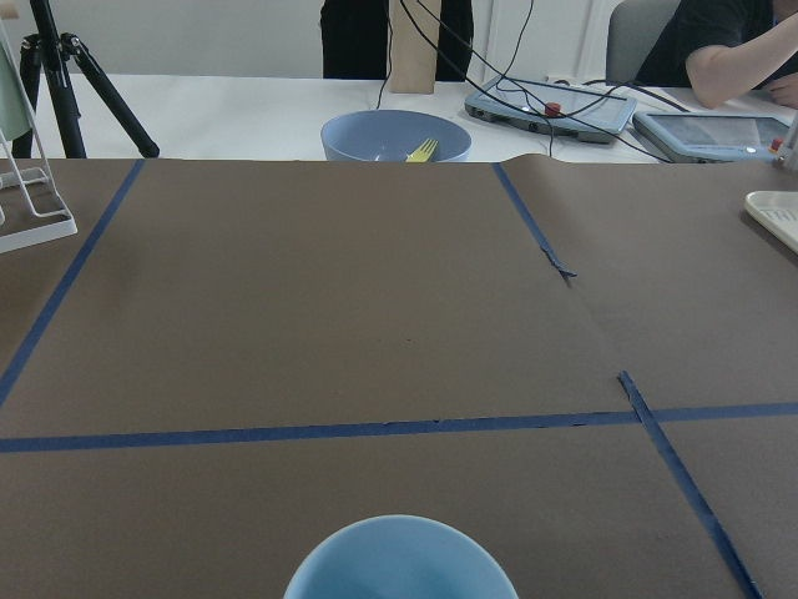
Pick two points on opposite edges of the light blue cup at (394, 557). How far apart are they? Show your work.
True span ≈ 6.1 cm
Endpoints: (307, 557), (491, 557)
Apparent span = 491 − 307 = 184 px
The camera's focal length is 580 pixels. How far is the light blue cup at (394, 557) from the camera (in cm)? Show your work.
Distance from the camera = focal length × true span / apparent span = 580 × 6.1 / 184 = 19.2 cm
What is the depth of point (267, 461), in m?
0.33
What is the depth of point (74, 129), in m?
0.72
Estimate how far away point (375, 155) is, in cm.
81.4
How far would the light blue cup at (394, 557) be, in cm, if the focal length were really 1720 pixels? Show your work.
Distance from the camera = focal length × true span / apparent span = 1720 × 6.1 / 184 = 57.0 cm
